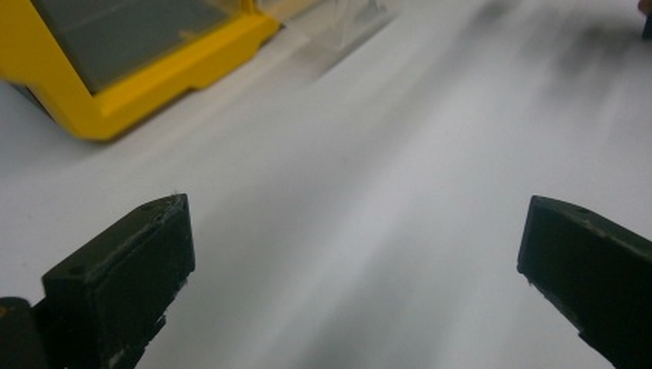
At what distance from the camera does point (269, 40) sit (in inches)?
10.36

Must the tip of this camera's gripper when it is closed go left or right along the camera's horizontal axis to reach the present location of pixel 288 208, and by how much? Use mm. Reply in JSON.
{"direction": "left", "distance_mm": 30}

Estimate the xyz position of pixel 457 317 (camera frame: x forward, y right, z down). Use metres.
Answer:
(0.154, 0.061, 0.062)

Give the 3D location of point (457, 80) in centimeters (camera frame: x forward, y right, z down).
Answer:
(25.5, 10.0, -8.0)

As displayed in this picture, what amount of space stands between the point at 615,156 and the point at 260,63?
25.3cm

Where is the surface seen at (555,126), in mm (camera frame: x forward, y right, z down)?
(234, 162, -41)

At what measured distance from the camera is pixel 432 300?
6.20 inches

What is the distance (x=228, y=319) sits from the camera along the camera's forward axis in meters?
0.15

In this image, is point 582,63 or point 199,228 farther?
point 582,63

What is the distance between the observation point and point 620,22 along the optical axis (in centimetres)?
32.4

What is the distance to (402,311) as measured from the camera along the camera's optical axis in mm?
154

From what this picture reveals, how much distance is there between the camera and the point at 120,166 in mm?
186

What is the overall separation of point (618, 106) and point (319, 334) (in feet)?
0.91

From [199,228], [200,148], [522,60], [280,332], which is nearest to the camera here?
[280,332]

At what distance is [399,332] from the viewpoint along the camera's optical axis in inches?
5.83

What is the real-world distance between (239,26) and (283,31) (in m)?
0.06

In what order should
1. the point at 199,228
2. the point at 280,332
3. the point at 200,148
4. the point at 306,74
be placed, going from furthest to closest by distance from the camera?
1. the point at 306,74
2. the point at 200,148
3. the point at 199,228
4. the point at 280,332

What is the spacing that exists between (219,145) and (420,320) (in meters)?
0.15

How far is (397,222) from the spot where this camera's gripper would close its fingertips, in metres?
0.07

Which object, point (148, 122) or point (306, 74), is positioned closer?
point (148, 122)

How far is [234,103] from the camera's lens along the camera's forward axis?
22.1 cm

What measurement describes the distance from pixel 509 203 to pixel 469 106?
0.265 ft

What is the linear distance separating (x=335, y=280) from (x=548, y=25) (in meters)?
0.32

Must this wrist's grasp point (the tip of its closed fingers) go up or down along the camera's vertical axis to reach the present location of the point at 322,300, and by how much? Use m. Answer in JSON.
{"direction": "down", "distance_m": 0.046}

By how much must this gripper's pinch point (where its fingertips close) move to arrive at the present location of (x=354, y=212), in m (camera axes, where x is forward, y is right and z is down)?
(0.068, 0.006, 0.008)

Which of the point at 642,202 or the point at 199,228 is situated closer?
the point at 199,228

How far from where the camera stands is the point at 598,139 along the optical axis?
0.23 meters
